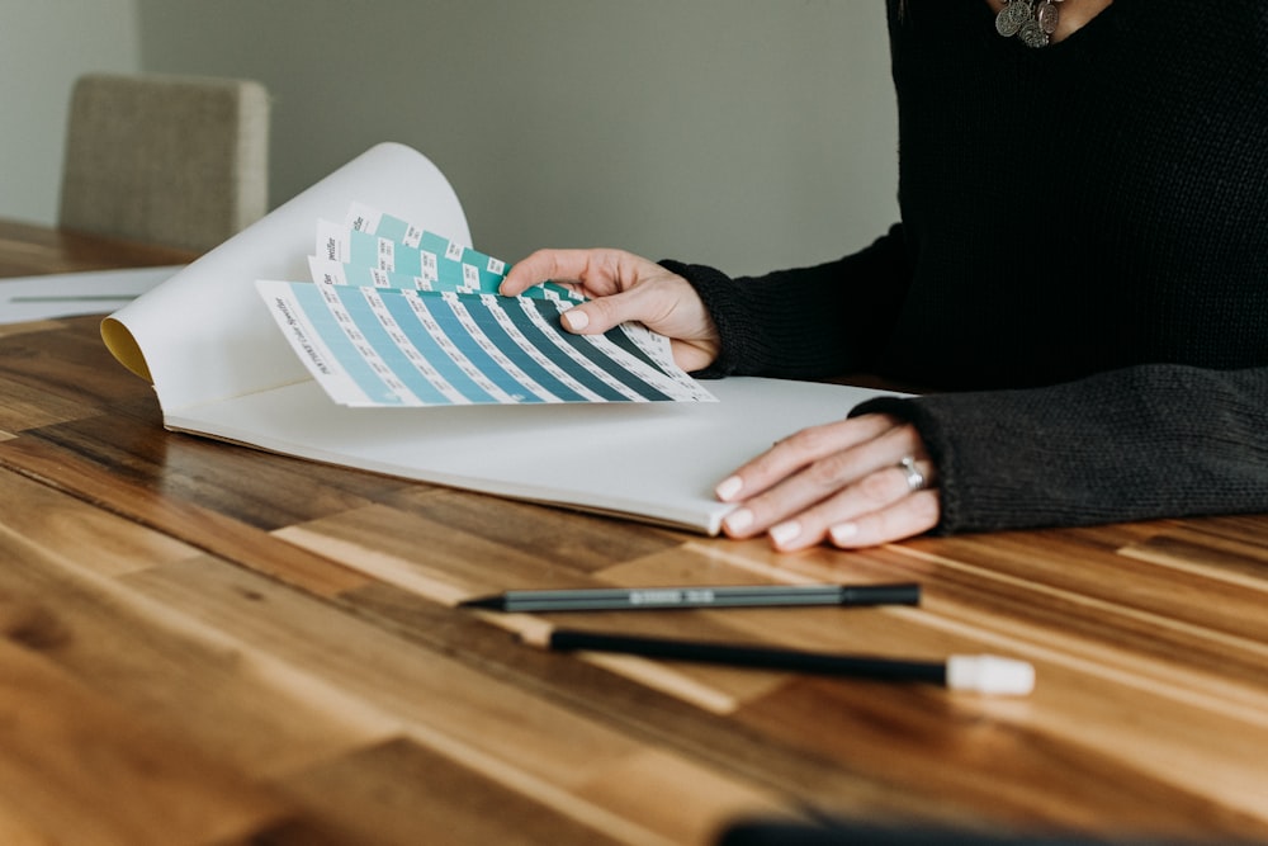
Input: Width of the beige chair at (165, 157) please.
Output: 38cm.
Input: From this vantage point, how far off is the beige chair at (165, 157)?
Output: 356cm.
